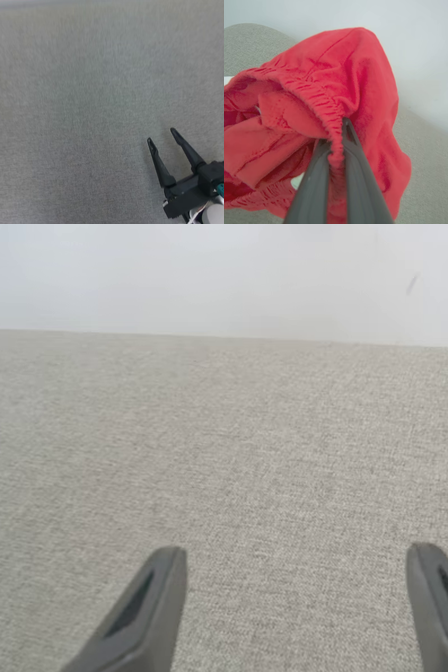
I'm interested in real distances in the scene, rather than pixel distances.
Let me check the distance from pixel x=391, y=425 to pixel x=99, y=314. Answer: 47.8 centimeters.
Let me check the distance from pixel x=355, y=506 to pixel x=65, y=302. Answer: 54.9 centimeters.
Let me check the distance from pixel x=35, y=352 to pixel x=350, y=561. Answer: 29.8 centimeters.
